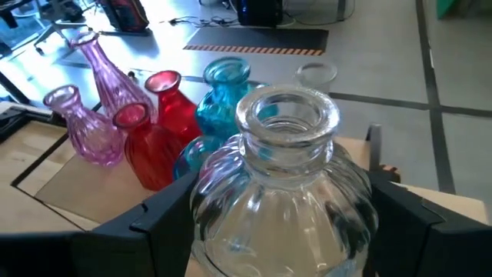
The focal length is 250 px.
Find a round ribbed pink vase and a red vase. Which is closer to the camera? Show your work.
Round ribbed pink vase: at (96, 138), depth: about 31.2 cm
Red vase: at (152, 145), depth: about 25.4 cm
Compare the depths: 25.4 < 31.2
Closer: red vase
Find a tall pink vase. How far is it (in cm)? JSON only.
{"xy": [120, 92], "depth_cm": 33.4}
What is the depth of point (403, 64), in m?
2.070
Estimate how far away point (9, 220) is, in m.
0.467
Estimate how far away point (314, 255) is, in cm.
7.0
